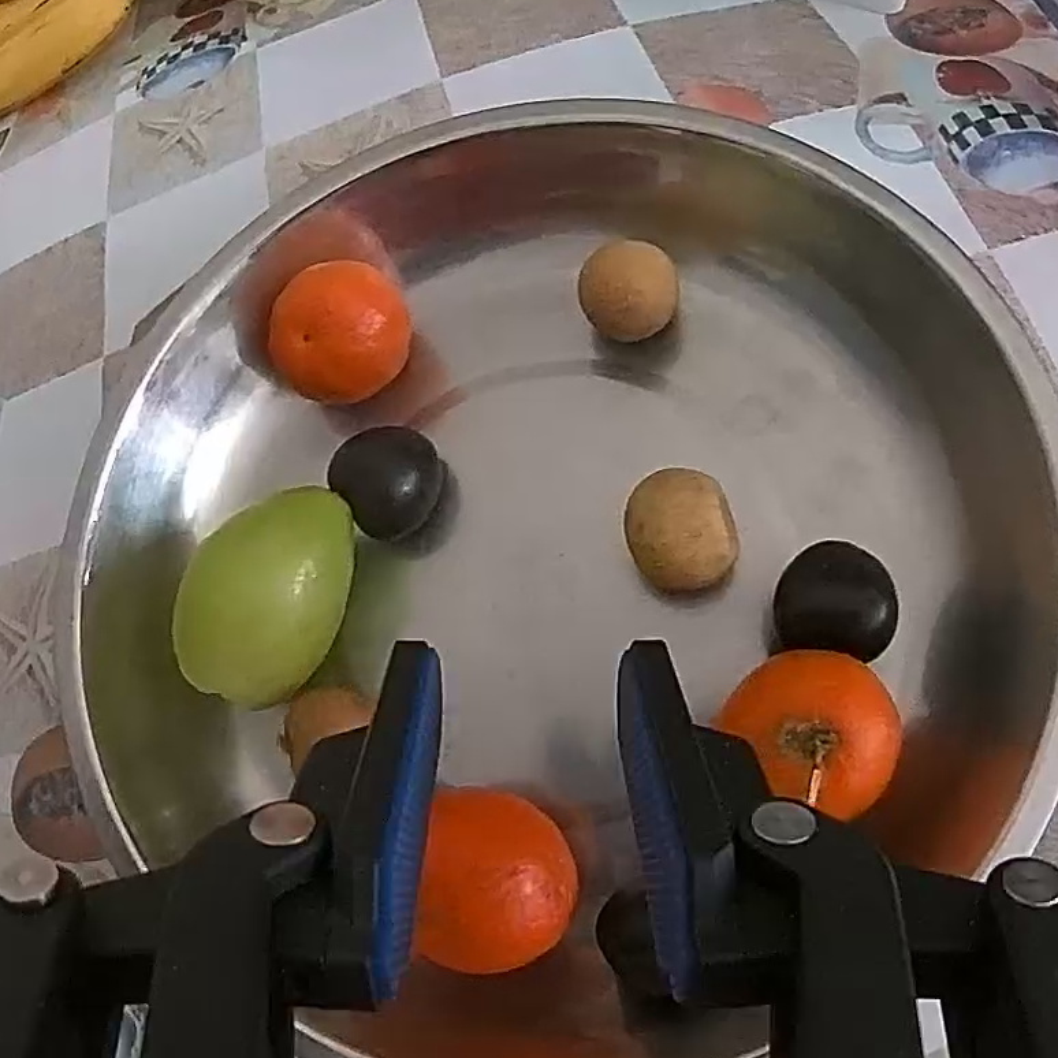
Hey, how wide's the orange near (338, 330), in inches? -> Just about 1.4 inches.
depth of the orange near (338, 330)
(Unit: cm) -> 19.9 centimetres.
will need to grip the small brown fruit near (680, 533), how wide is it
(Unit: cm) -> Best guess: 2.3 centimetres.
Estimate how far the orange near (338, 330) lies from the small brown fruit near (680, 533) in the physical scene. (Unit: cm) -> Looks like 9.5 centimetres.
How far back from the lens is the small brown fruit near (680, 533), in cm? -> Approximately 17.0 centimetres.
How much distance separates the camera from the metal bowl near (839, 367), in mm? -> It's about 194 millimetres away.
